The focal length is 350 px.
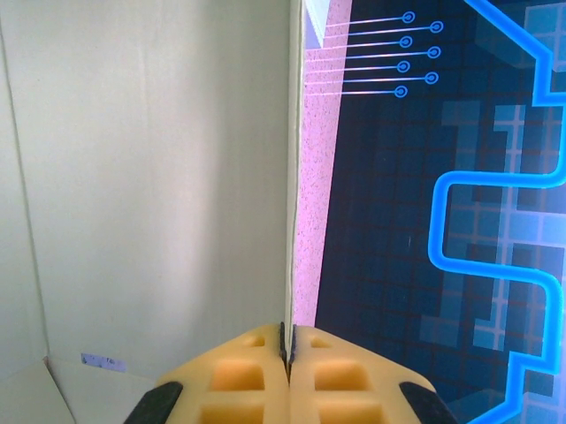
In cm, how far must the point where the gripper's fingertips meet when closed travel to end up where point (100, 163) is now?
11.2

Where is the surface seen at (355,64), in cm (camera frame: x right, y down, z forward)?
(10.5, -22.5, 51.3)

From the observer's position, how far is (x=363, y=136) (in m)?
0.50

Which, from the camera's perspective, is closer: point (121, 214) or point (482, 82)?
point (121, 214)

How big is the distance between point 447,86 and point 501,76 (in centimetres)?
6.4

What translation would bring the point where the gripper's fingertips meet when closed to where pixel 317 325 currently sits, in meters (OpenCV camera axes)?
(0.047, 0.125, 0.408)

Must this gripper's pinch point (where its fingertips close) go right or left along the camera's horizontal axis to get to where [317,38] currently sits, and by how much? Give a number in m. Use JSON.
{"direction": "right", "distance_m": 0.026}

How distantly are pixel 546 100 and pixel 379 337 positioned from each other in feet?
1.21

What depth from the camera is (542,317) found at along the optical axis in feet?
1.34

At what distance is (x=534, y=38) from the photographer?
435 millimetres

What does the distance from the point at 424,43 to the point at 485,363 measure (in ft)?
1.42

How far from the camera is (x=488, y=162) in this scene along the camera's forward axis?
0.44 meters

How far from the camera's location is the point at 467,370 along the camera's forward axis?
0.43 meters

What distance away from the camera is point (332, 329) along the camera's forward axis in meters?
0.49

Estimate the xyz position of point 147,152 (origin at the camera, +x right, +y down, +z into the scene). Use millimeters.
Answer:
(-55, -25, 138)

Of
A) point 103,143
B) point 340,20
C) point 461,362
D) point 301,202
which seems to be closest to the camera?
point 103,143

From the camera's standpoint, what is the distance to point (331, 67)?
17.92 inches

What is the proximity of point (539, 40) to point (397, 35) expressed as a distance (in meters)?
0.17

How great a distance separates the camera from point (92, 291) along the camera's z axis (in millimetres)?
165

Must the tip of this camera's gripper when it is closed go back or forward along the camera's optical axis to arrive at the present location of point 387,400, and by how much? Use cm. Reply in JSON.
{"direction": "back", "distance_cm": 3.6}

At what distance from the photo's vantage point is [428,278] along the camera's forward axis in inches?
17.91

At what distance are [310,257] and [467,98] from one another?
11.66 inches

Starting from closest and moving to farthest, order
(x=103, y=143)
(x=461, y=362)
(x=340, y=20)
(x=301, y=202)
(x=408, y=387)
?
(x=408, y=387)
(x=103, y=143)
(x=301, y=202)
(x=461, y=362)
(x=340, y=20)

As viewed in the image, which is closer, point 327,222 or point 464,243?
point 464,243

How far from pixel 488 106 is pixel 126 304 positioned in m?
0.48

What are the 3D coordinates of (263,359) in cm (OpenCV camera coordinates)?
(-0.4, 3.0, 7.1)

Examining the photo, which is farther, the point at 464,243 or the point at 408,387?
the point at 464,243
